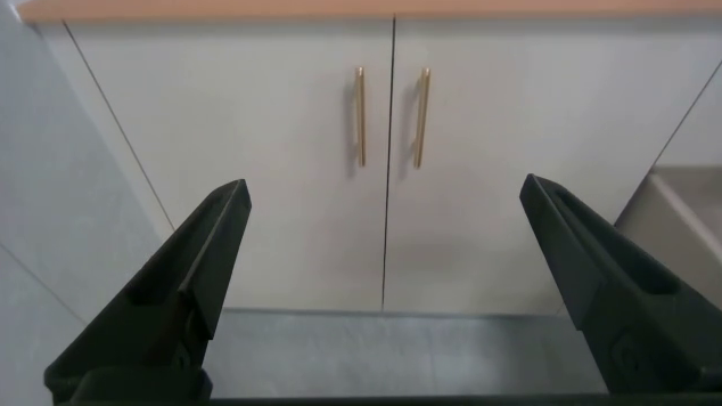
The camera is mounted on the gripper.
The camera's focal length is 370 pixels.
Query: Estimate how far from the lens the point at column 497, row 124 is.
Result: It's 496 millimeters away.
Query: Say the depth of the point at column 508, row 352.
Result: Close to 879 millimeters.
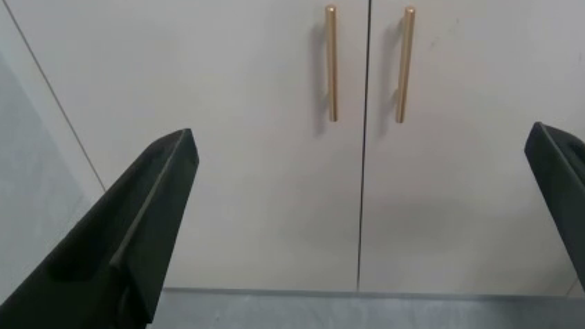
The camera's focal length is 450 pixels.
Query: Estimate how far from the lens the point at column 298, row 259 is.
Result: It's 791 millimeters away.
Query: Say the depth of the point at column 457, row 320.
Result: Close to 902 millimeters.
